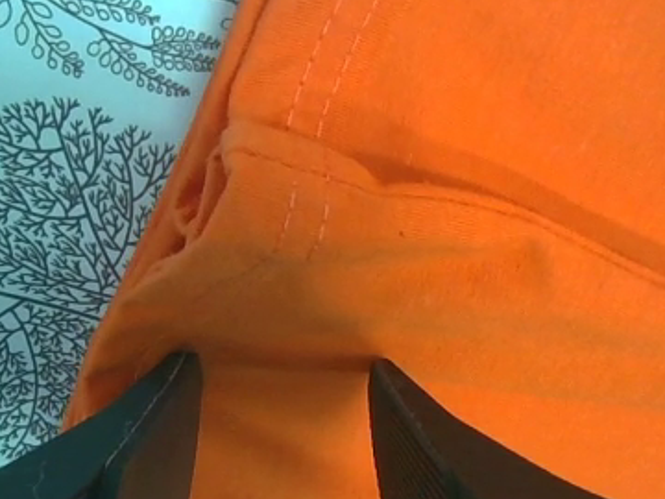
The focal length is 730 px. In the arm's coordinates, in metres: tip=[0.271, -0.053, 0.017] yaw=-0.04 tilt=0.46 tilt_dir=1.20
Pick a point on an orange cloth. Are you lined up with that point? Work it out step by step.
Orange cloth: pixel (540, 141)
Spot straight below the gripper: (275, 363)
Gap right in the picture ≈ 0.052 m
Gap up in the picture ≈ 0.046 m
Picture right, in the arm's axes = (cos(yaw), sin(yaw)) = (cos(-0.04), sin(-0.04)) = (0.999, -0.040)
Picture up, in the arm's axes = (-sin(yaw), cos(yaw)) = (0.040, 0.999)
Move = gap right × picture right + gap up × picture up = 0.052 × (0.999, -0.040) + 0.046 × (0.040, 0.999) = (0.054, 0.044) m
Goal = tip + move = (0.271, -0.053) + (0.054, 0.044) = (0.325, -0.009) m
Distance to move = √(0.054² + 0.044²) = 0.070 m
Lined up (within 0.02 m)? 0.070 ≥ 0.02, so no
